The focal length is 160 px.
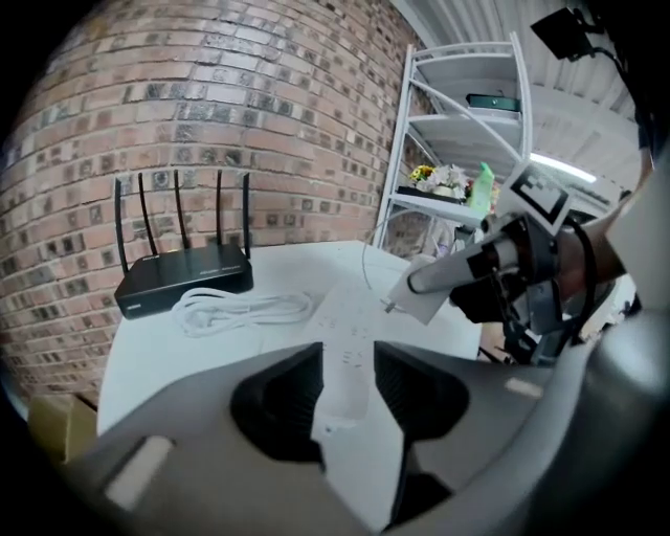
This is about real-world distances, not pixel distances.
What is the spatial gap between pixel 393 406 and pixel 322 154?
0.651 metres

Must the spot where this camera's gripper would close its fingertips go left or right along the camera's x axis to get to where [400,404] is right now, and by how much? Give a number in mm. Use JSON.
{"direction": "right", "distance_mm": 30}

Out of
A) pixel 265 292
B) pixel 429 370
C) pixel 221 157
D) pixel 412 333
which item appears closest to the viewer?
pixel 429 370

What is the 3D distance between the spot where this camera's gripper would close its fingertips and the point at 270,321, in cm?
14.2

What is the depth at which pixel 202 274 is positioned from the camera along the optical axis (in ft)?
0.688

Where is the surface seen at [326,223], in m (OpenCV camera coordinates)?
(-0.059, -0.177, 0.628)

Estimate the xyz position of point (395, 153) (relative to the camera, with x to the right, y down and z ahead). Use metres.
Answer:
(0.265, -0.551, 0.645)

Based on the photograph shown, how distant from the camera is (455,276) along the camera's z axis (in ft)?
0.395

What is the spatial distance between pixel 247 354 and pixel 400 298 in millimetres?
187

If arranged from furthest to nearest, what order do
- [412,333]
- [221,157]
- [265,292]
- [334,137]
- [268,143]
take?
1. [334,137]
2. [268,143]
3. [221,157]
4. [265,292]
5. [412,333]

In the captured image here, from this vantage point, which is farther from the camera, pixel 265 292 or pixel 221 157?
pixel 221 157

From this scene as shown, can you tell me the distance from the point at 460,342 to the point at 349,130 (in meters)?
0.749

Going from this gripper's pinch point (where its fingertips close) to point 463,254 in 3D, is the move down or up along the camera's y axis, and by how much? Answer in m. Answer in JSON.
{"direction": "up", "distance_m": 0.064}

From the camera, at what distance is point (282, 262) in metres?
0.410

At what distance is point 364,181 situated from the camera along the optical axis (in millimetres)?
668

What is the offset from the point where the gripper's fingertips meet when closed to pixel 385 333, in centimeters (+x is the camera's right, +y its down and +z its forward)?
(6.4, 5.3, 12.4)

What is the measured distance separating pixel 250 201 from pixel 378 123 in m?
0.663

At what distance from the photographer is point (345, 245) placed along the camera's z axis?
66.7 cm

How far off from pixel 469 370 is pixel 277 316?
0.221 meters

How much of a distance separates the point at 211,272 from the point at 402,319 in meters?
0.343

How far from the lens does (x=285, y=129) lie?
0.376 meters

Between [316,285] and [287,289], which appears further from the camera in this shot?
[316,285]

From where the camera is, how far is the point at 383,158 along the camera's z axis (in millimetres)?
680

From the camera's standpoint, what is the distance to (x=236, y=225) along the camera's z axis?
411 mm

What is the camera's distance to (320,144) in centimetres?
46.9

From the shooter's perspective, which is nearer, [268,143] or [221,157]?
[221,157]

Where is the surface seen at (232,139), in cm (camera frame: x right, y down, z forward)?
(-28.8, -34.1, 30.4)
